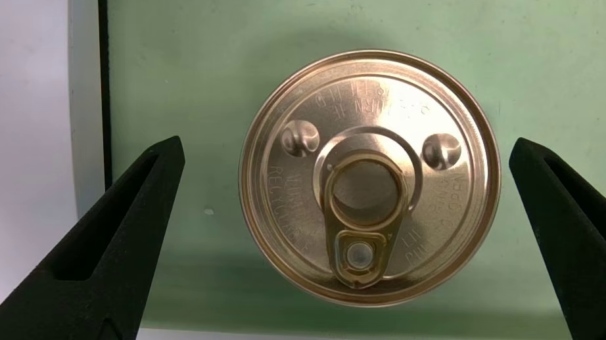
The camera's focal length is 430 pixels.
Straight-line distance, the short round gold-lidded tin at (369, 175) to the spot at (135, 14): 9.6 cm.
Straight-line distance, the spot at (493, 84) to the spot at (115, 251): 12.2 cm.
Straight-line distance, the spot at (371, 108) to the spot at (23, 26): 9.5 cm.
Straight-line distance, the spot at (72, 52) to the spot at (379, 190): 9.1 cm.
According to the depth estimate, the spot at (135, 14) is 14.2 cm from the camera.
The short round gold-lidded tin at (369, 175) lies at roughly 11.0 cm from the camera.
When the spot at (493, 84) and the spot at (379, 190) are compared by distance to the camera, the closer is the spot at (379, 190).
